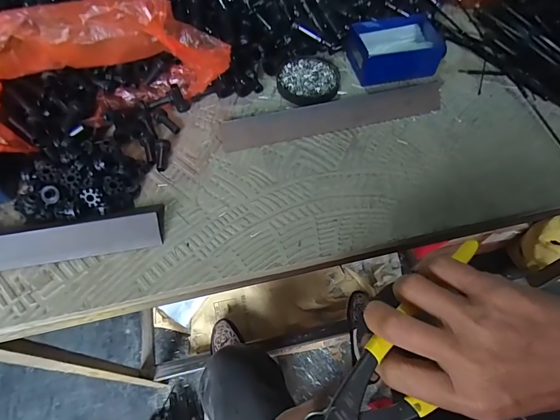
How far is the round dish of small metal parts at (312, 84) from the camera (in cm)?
48.4
